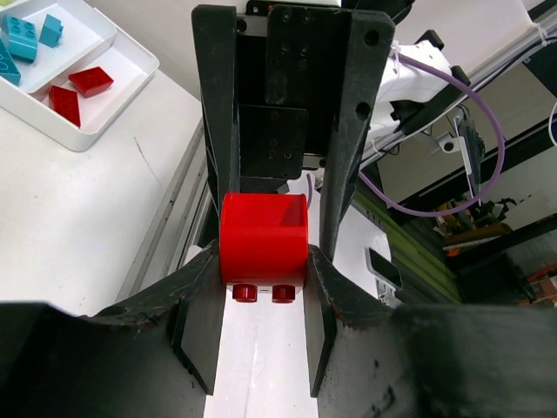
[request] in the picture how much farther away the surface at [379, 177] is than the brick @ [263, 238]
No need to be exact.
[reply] Roughly 157 inches.
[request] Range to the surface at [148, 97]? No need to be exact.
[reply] That's 25 inches.
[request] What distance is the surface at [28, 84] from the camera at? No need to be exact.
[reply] It's roughly 18 inches from the lens.
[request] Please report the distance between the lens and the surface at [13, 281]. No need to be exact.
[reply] The camera is 14 inches from the surface at [13, 281].
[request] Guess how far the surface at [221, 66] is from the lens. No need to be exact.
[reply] 6 inches from the camera.
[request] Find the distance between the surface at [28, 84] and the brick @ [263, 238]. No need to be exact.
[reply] It comes to 20 inches.
